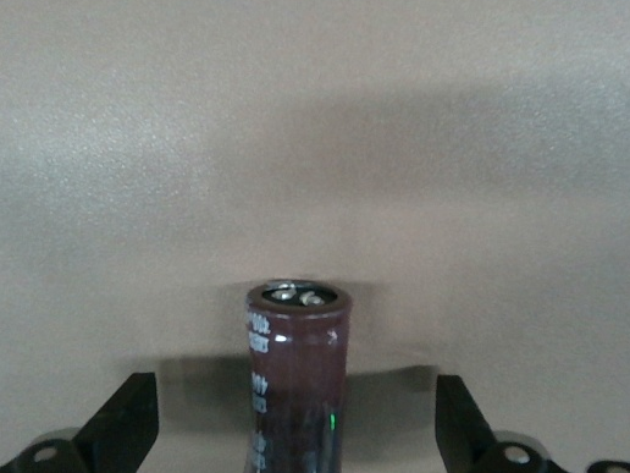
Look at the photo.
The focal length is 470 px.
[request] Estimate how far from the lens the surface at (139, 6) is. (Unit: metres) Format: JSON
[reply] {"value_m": 0.13}
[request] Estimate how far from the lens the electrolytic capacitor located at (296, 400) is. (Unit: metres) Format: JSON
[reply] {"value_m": 0.12}
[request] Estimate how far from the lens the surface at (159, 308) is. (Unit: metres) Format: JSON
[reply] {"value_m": 0.15}
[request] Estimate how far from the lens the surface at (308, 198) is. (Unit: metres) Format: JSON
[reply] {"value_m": 0.14}
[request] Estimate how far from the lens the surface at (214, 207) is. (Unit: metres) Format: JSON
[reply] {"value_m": 0.14}
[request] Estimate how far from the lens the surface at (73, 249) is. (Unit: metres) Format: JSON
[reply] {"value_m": 0.15}
